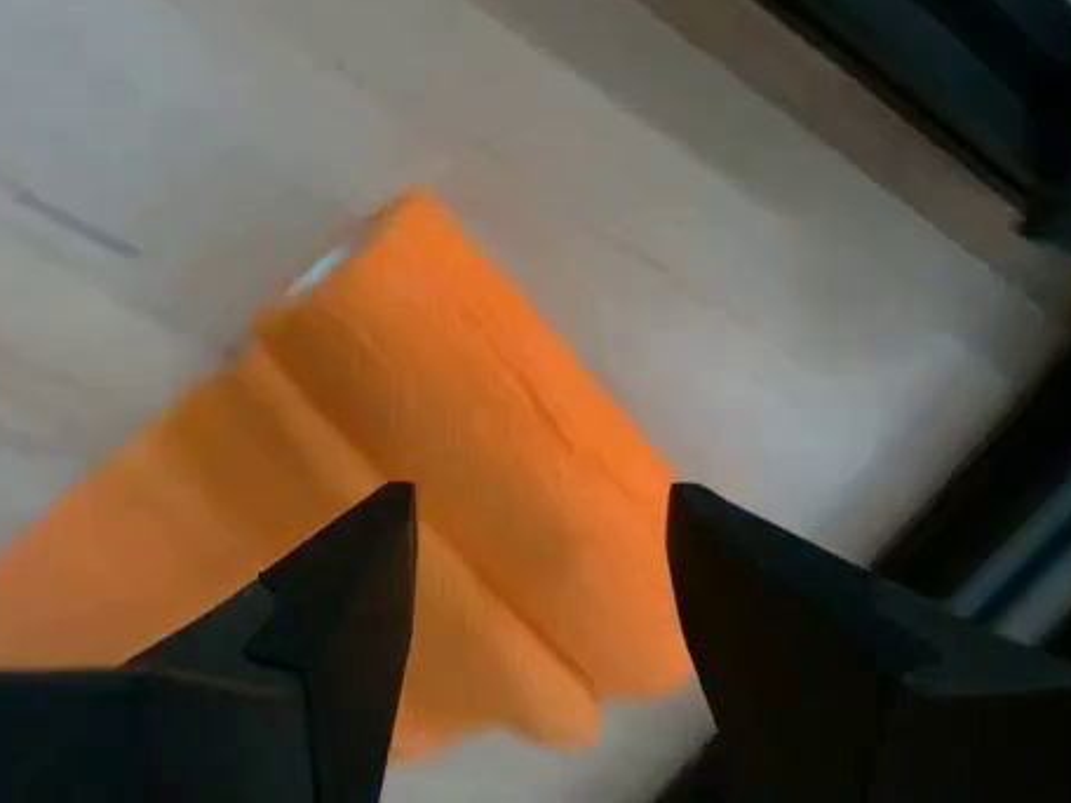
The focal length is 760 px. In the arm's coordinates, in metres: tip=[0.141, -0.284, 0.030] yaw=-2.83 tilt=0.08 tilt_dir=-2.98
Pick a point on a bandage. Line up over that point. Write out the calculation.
Bandage: pixel (463, 466)
Spot straight below the gripper: (524, 444)
Gap right in the picture ≈ -0.011 m
Gap up in the picture ≈ -0.004 m
Picture right, in the arm's axes = (cos(yaw), sin(yaw)) = (cos(-2.83), sin(-2.83)) = (-0.952, -0.307)
Picture up, in the arm's axes = (-sin(yaw), cos(yaw)) = (0.307, -0.952)
Move = gap right * picture right + gap up * picture up = -0.011 * (-0.952, -0.307) + (-0.004) * (0.307, -0.952) = (0.009, 0.007) m
New position = tip + move = (0.141, -0.284) + (0.009, 0.007) = (0.150, -0.277) m
Length of the move = sqrt(0.009^2 + 0.007^2) = 0.011 m
Lined up before moving (within 0.02 m)? 0.011 < 0.02, so yes
